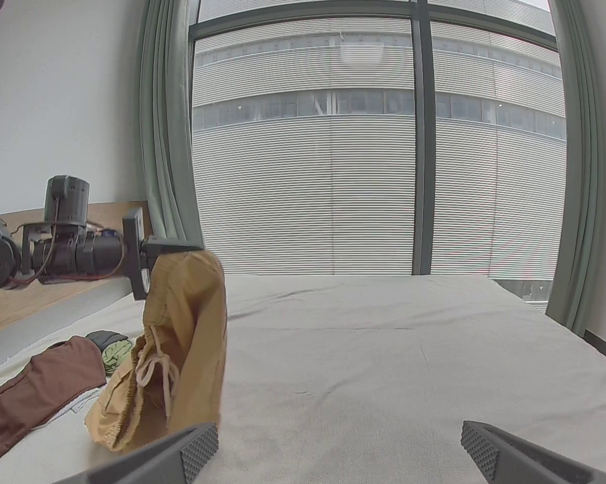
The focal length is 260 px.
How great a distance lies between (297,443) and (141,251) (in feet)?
1.194

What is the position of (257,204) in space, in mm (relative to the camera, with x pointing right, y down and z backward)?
(-271, -225, -1587)

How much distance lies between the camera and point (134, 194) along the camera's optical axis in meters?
1.512

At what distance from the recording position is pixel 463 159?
131.4 cm

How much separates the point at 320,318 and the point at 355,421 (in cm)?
47.7

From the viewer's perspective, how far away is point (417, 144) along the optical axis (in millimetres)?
1394

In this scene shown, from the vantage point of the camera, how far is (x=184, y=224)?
1.531m

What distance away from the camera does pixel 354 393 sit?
1.510 feet

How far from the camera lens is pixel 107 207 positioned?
49.16 inches

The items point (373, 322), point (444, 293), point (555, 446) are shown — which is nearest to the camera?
point (555, 446)

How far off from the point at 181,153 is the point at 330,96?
907mm

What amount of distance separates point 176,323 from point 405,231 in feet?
4.719

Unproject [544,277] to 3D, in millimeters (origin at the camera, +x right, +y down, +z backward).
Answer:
(1523, 157, -1250)

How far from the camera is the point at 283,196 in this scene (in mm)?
1567

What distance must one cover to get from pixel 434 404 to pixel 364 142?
1.415 m

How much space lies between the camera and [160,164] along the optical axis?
1456mm

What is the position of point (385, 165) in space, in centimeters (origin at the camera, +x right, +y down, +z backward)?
(46.6, -45.6, -149.2)

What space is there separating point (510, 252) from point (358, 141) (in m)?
1.119

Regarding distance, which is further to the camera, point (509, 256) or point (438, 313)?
point (509, 256)

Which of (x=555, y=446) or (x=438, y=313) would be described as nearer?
(x=555, y=446)

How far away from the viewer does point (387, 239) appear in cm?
152.3

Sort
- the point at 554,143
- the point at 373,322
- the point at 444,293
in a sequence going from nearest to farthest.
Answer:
the point at 373,322 → the point at 444,293 → the point at 554,143
